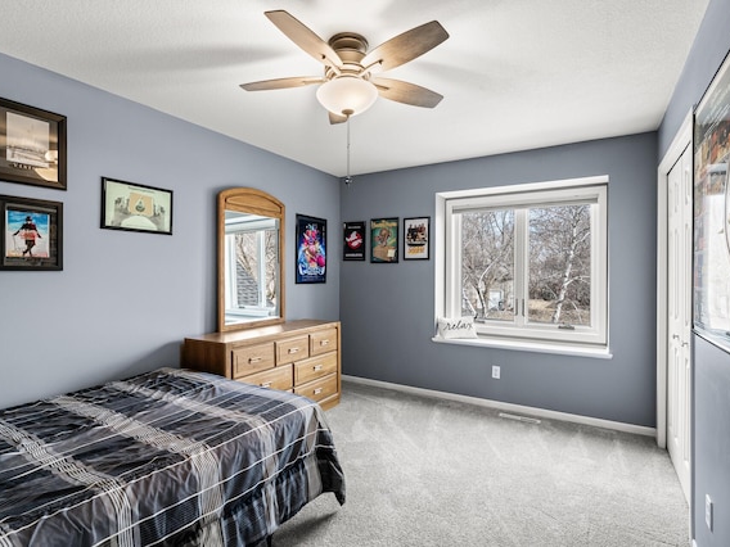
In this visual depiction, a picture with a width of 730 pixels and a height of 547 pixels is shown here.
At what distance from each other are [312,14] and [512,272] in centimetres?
321

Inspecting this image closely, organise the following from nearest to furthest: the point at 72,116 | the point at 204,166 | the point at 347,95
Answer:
the point at 347,95 → the point at 72,116 → the point at 204,166

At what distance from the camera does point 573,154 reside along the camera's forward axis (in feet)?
12.1

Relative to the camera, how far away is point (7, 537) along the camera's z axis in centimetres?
115

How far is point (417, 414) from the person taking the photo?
12.5 feet

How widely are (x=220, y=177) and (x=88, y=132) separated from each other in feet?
3.50

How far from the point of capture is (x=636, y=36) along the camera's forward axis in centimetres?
205

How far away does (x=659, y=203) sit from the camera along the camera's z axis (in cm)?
323

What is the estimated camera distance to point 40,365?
7.75 feet

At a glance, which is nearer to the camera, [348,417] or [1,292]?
[1,292]

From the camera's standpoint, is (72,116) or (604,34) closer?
(604,34)

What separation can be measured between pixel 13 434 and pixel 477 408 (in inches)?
138

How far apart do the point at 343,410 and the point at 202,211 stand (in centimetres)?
223

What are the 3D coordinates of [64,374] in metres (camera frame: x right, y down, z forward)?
(-1.85, 0.62, 2.47)

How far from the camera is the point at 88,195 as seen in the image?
259 cm

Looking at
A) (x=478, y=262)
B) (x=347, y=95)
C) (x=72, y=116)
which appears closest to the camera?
(x=347, y=95)

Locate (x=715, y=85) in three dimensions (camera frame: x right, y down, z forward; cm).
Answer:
(137, -74, 163)

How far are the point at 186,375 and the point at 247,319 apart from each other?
3.42 feet

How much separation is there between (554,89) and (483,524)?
262 cm

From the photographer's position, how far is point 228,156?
3.57 metres

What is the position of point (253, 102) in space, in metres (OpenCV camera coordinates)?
(-0.77, -1.19, 2.82)

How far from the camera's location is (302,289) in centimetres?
446
